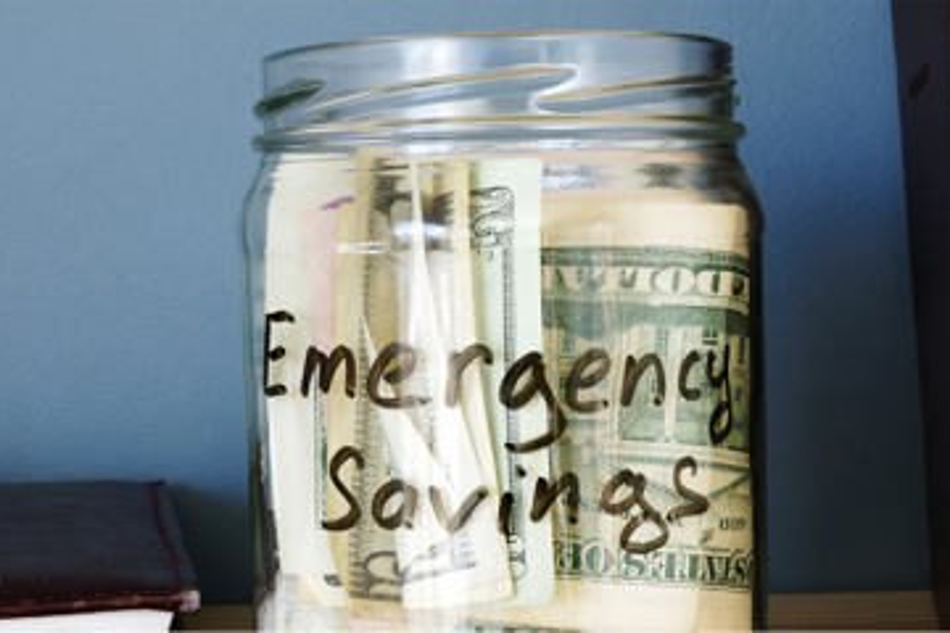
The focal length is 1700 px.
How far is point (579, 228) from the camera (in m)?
0.277
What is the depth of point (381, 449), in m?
0.277
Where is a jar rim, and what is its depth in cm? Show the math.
Location: (502, 80)
Edge pixels: (265, 85), (734, 80)
Size in pixels = √((734 − 265)² + (85 − 80)²) = 469 px
Real size ≈ 7.7 cm
Depth = focal length × real size ÷ size in pixels = 1700 × 7.7 ÷ 469 = 27.9 cm
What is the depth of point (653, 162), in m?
0.286
